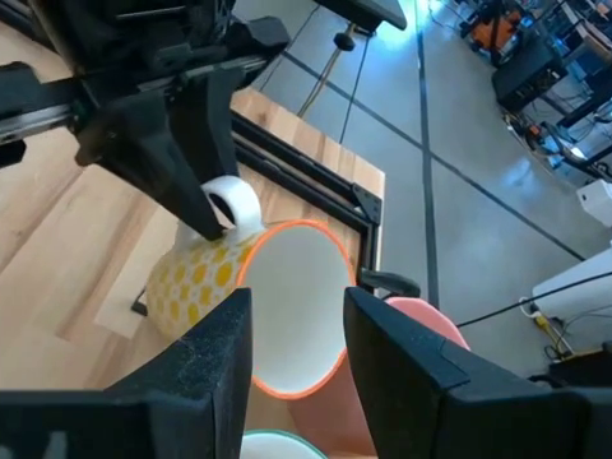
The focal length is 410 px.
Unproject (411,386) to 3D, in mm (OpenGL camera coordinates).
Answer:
(17, -26, -71)

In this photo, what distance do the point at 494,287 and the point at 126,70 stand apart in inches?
87.25

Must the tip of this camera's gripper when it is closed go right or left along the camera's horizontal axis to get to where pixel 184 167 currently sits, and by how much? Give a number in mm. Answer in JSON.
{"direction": "left", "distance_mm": 57}

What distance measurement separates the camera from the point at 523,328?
2152 mm

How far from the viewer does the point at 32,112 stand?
0.15 m

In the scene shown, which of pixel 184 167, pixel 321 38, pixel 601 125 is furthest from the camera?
pixel 601 125

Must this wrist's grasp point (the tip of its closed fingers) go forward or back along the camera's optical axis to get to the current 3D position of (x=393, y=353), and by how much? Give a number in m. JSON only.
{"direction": "back", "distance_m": 0.033}

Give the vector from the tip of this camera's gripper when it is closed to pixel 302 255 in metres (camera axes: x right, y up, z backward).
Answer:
(-0.001, 0.006, -0.107)

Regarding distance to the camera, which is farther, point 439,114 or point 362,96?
point 439,114

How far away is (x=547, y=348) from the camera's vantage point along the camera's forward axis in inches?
85.73

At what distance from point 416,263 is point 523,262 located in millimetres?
927

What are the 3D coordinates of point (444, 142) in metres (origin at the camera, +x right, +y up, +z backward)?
(0.873, 0.558, -2.732)

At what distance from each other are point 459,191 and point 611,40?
2.23m

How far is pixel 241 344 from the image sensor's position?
0.08 m

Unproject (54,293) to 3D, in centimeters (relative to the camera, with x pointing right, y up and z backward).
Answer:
(-24.1, -6.2, -36.9)

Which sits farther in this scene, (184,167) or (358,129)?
(358,129)

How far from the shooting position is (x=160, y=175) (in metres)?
0.19

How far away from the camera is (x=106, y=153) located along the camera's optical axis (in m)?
0.18

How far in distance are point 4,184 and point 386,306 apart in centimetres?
45.0

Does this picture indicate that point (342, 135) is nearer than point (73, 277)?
No

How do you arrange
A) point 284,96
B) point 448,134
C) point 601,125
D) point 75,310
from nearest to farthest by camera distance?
point 75,310, point 284,96, point 448,134, point 601,125

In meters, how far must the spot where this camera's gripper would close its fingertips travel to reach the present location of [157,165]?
0.11

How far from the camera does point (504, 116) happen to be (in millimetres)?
3653

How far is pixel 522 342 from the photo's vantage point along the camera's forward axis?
2079 mm

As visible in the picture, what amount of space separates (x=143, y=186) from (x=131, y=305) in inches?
9.74

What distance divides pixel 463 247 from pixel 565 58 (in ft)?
7.47

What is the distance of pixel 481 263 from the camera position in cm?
218.1
